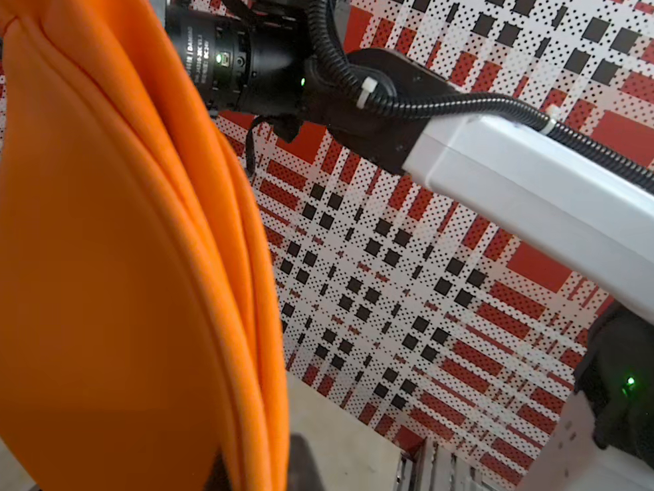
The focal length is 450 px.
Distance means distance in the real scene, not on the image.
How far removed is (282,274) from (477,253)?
0.296 metres

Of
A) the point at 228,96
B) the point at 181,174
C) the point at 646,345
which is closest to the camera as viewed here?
the point at 181,174

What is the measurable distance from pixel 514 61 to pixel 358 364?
46.9 cm

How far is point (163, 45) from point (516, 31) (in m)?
0.577

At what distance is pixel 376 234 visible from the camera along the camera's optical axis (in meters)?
0.683

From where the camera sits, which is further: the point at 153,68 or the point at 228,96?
the point at 228,96

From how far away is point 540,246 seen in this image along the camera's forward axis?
29.1cm

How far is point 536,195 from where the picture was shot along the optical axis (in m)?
0.278

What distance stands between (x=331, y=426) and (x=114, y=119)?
0.680 metres

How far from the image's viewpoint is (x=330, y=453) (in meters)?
0.656

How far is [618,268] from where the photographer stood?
286 millimetres

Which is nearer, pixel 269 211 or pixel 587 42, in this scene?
pixel 587 42

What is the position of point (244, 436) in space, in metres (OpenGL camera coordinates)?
(-0.013, -0.028, -0.071)

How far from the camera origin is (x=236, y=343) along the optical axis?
72 millimetres

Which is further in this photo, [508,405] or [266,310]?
[508,405]

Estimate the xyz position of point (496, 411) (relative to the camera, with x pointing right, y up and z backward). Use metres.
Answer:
(0.238, -0.223, -0.720)

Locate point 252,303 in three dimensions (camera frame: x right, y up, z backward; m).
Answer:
(-0.014, -0.009, -0.079)

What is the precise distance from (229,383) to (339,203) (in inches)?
24.35

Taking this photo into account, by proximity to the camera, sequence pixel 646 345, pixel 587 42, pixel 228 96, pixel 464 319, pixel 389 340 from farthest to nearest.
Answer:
pixel 389 340 → pixel 464 319 → pixel 587 42 → pixel 646 345 → pixel 228 96

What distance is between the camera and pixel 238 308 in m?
0.077

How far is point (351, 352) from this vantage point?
0.758 meters

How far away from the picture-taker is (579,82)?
21.99 inches
